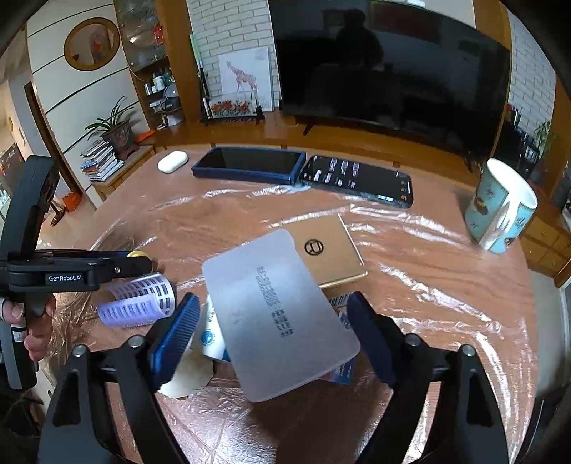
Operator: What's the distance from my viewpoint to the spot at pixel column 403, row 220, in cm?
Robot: 20.9 cm
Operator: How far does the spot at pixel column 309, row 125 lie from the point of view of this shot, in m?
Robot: 1.082 m
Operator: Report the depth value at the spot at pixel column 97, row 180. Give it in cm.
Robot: 114.7 cm
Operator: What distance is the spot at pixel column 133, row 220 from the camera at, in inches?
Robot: 10.5 in
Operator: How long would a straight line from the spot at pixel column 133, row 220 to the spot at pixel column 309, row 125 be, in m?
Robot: 1.087 m
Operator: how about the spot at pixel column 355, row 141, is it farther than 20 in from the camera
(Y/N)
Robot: Y
